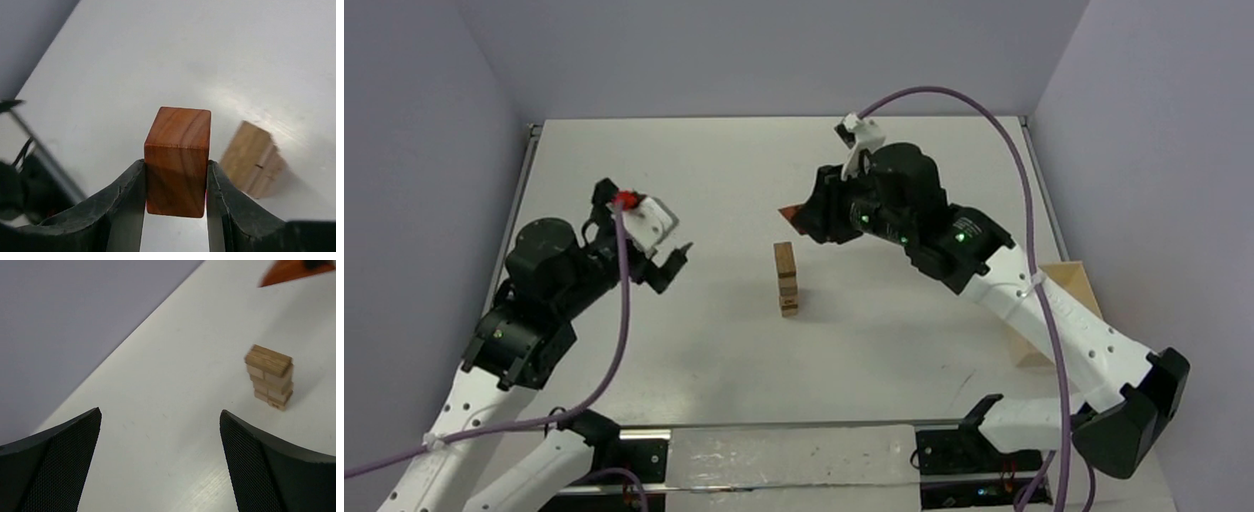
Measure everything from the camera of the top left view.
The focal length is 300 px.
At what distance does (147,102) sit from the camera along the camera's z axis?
52.8cm

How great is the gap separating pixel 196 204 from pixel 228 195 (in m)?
0.050

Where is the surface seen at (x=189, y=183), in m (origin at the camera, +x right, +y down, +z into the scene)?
(0.010, 0.027, 0.140)

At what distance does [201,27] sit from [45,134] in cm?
38.5

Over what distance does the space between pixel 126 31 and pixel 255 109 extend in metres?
0.313

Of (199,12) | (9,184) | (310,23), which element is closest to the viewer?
(310,23)

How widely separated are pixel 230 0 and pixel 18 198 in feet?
1.547

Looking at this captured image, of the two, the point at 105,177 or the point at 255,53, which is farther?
the point at 105,177

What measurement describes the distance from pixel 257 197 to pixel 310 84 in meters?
0.180

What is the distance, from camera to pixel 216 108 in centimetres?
46.3

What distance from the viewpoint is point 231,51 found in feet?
1.556

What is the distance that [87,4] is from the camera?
67.0 centimetres

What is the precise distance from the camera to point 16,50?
2.289ft

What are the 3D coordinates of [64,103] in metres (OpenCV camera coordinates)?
(-0.214, -0.047, 0.626)

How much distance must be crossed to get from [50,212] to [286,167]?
0.421 m

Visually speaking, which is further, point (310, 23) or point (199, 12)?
point (199, 12)

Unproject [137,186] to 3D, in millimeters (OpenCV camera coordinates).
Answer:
(-12, 24, 117)

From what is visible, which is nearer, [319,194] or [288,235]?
[288,235]

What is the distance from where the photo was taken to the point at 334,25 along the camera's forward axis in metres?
0.407

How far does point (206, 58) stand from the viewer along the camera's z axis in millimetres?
493

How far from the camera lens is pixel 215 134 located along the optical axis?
0.453 meters

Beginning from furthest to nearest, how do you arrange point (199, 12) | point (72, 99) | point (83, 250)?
point (72, 99)
point (199, 12)
point (83, 250)

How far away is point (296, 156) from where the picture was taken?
0.390 m
